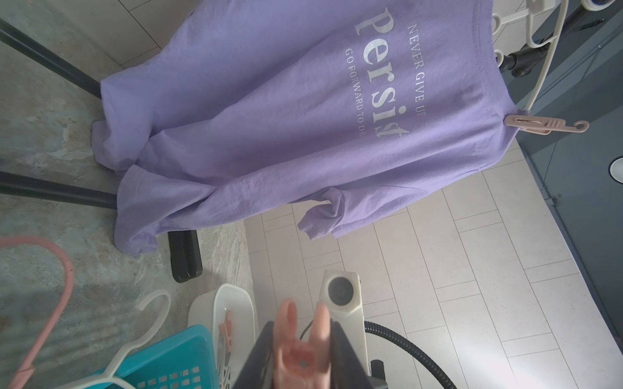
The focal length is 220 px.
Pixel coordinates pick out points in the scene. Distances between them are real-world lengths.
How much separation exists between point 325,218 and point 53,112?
35.9 centimetres

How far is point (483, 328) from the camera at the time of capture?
25.70 inches

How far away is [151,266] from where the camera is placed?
0.344 m

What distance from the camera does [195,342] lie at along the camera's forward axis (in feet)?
0.907

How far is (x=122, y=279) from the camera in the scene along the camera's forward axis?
0.297 metres

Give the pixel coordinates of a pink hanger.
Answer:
(67,276)

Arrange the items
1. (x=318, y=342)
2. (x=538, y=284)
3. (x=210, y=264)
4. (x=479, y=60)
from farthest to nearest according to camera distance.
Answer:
(x=538, y=284)
(x=210, y=264)
(x=479, y=60)
(x=318, y=342)

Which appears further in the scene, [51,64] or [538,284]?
[538,284]

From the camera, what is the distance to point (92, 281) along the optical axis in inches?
10.30

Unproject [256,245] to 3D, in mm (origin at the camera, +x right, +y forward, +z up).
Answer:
(-165, 783, -142)

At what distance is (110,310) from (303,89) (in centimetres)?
37.2

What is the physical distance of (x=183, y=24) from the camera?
0.848ft

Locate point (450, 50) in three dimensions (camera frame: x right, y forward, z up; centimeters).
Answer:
(20.3, 29.7, 19.7)

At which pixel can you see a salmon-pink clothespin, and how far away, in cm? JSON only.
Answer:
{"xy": [300, 358], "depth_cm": 7.7}

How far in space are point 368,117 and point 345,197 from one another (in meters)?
0.125

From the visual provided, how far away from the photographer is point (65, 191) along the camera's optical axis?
0.758 ft

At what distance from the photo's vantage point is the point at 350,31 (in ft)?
0.989

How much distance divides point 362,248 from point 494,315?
423 mm
